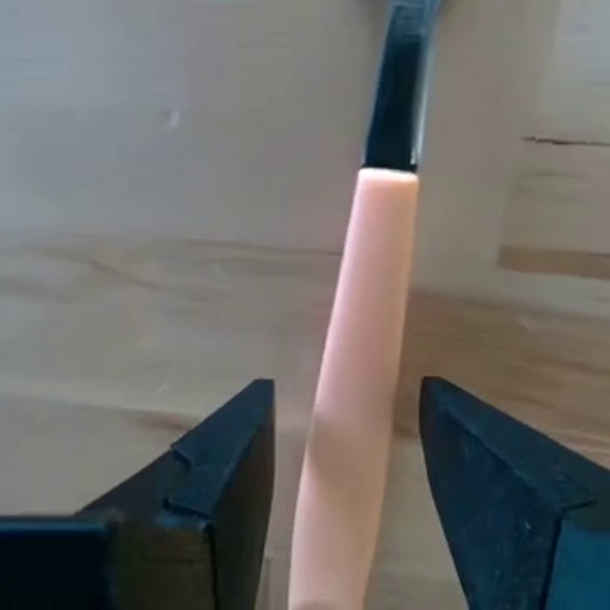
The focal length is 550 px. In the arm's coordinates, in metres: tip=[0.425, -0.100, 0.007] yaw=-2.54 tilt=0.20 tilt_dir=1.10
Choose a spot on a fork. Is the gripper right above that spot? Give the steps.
Fork: at (363, 305)
Spot straight below the gripper: (356, 387)
Offset right in the picture ≈ 0.000 m
Offset up in the picture ≈ 0.017 m
Picture right, in the arm's axes = (cos(yaw), sin(yaw)) = (cos(-2.54), sin(-2.54)) = (-0.824, -0.566)
Picture up, in the arm's axes = (-sin(yaw), cos(yaw)) = (0.566, -0.824)
Move = offset right × picture right + offset up × picture up = 0.000 × (-0.824, -0.566) + 0.017 × (0.566, -0.824) = (0.010, -0.014) m
New position = tip + move = (0.425, -0.100) + (0.010, -0.014) = (0.435, -0.114) m
Length of the move = √(0.010² + (-0.014)²) = 0.017 m
Lined up (within 0.02 m)? 0.017 < 0.02, so yes
